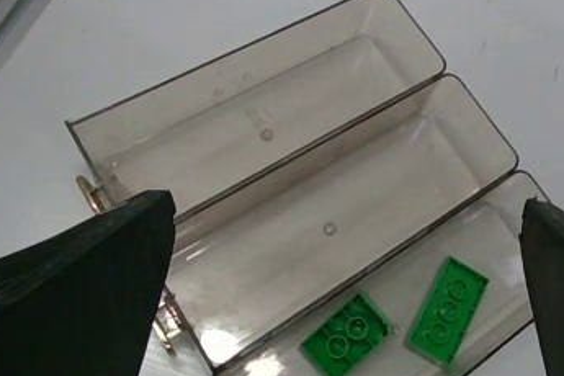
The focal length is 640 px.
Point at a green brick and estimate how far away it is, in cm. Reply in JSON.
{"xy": [458, 290], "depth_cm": 42.0}
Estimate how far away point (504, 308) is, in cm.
43.1
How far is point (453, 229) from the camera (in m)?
0.45
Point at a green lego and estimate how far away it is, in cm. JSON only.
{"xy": [345, 339], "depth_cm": 38.9}
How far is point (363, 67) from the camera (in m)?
0.48
